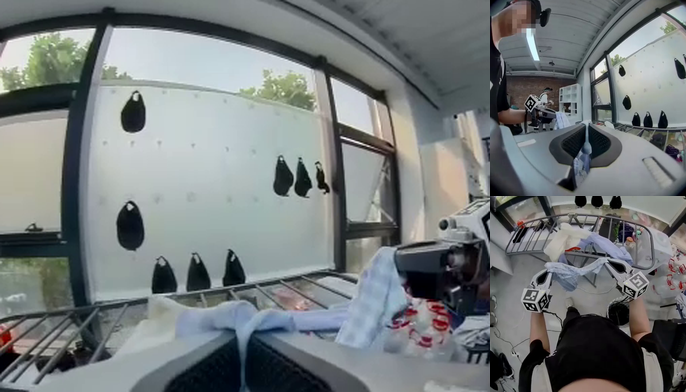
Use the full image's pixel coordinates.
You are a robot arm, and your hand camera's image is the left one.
Query: If I'm looking through this camera, how far away is the point at (x=121, y=128)?
[a] 3.03 metres
[b] 0.60 metres
[c] 1.03 metres
[d] 1.77 metres
Result: [c]
Query: Guess how far the point at (x=187, y=60) is from the lens.
[a] 1.26 metres
[b] 0.82 metres
Result: [a]
Query: 1 metre: is the point at (x=369, y=191) farther than that from the camera?
[a] No
[b] Yes
Result: [b]
